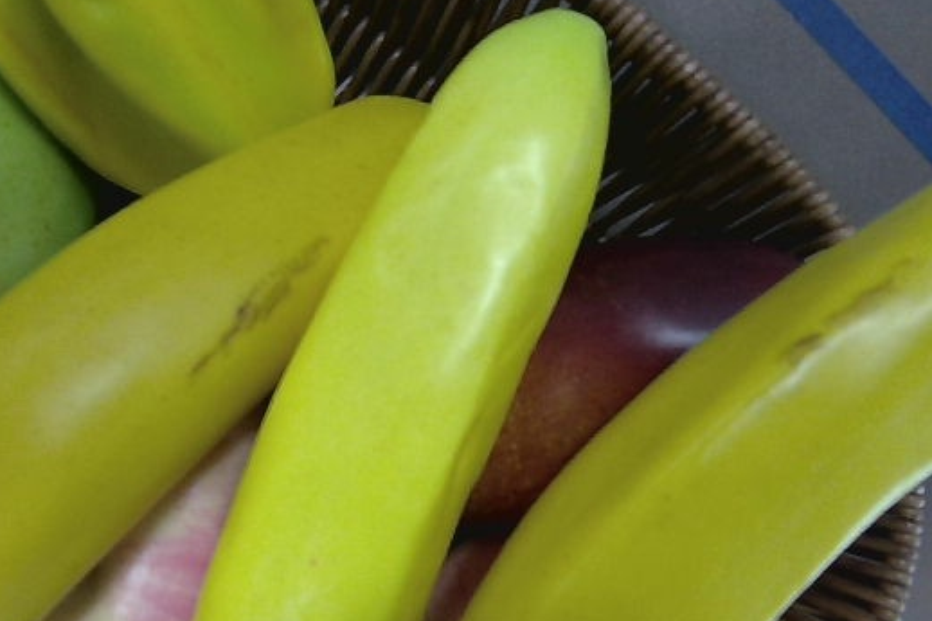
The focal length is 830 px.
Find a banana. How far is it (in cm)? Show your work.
Pixel: (738, 474)
Edge pixels: (629, 403), (817, 573)
Size in the image = sqrt((817 - 629)**2 + (573 - 403)**2) = 253 px
Physical size ~ 3.2 cm
Depth = focal length * physical size / size in the image = 830 * 3.2 / 253 = 10.5 cm
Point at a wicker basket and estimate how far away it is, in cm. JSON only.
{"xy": [693, 166], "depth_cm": 20.0}
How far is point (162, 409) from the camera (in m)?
0.140
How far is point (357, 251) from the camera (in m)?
0.144
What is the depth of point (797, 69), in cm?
22.6
